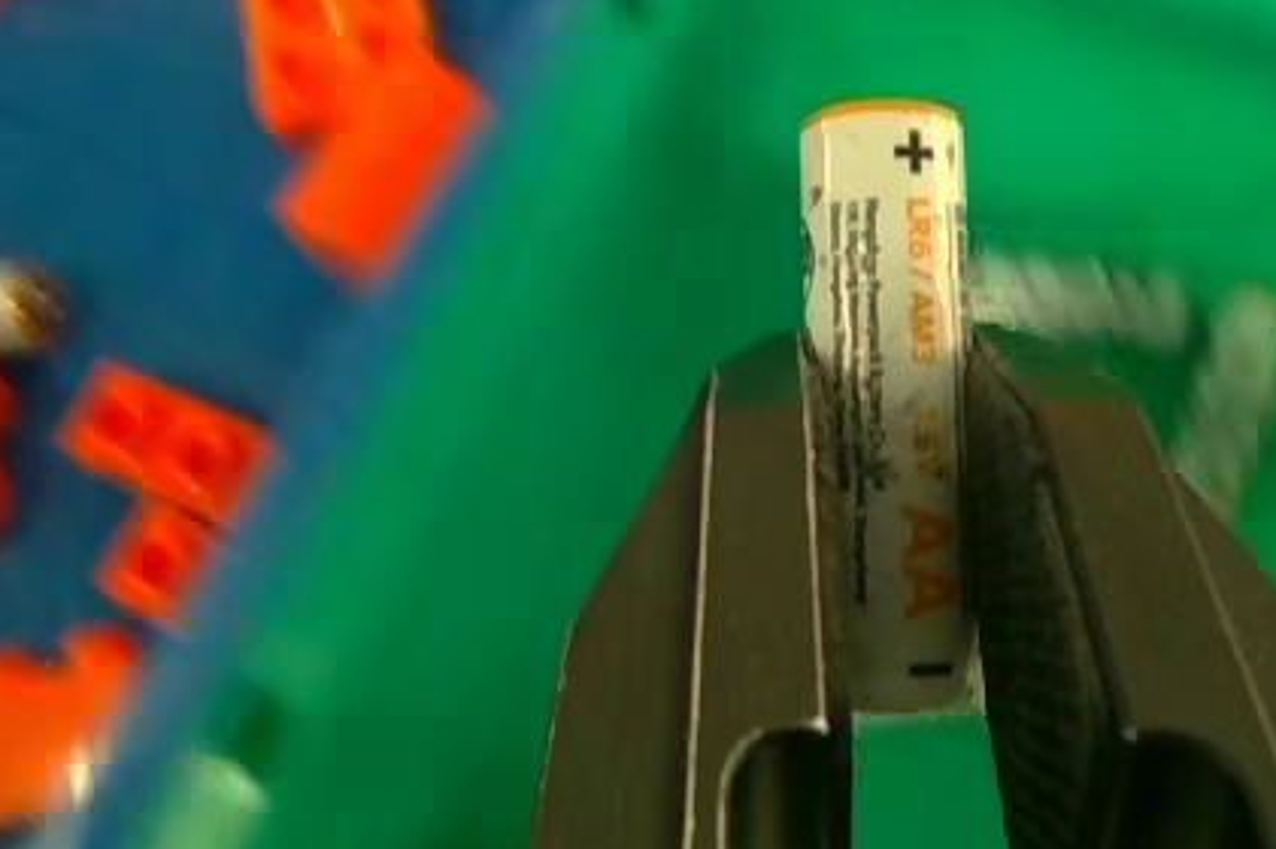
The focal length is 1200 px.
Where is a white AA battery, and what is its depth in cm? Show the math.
Position in the image: (883, 165)
Endpoints: (880, 101), (892, 710)
Span in pixels = √((892 - 880)² + (710 - 101)²) = 609 px
Real span ≈ 4.5 cm
Distance from the camera = focal length · real span / span in pixels = 1200 · 4.5 / 609 = 8.9 cm
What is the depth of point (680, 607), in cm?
6.3
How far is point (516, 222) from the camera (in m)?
0.128
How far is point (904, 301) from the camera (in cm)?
8.9
